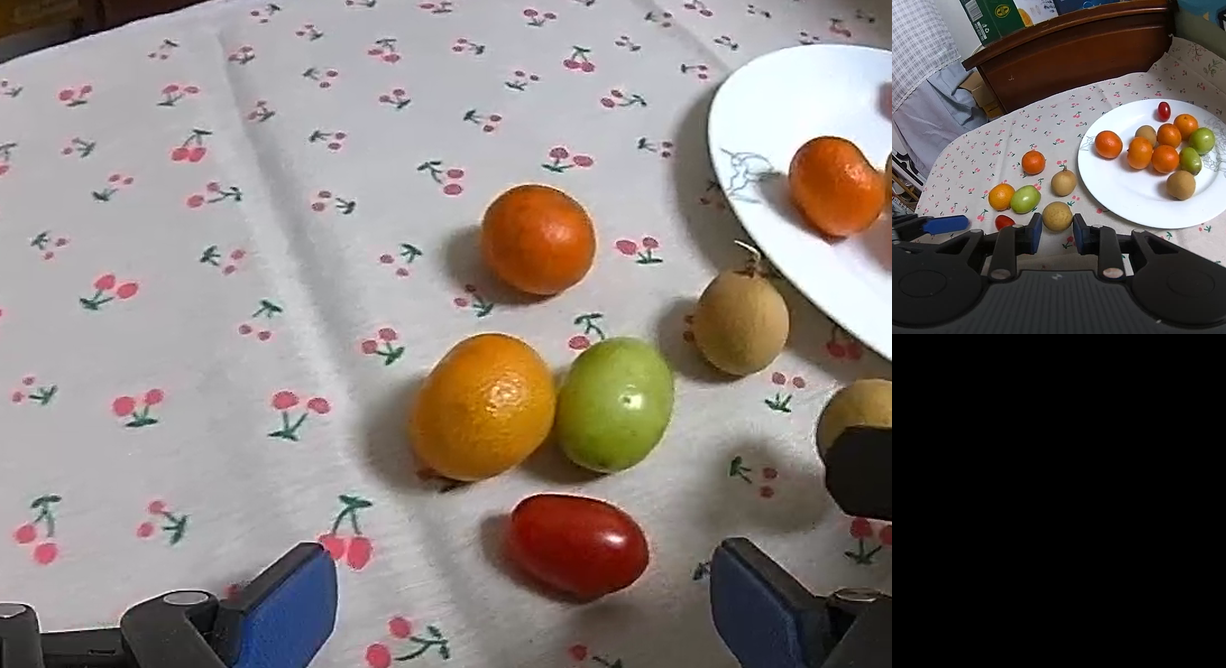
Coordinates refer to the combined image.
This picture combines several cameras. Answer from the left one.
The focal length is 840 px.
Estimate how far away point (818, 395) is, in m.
0.226
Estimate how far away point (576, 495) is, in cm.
19.9
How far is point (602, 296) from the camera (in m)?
0.243
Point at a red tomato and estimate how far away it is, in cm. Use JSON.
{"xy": [576, 546], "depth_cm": 17.5}
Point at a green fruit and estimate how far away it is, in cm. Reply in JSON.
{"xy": [616, 402], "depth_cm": 19.3}
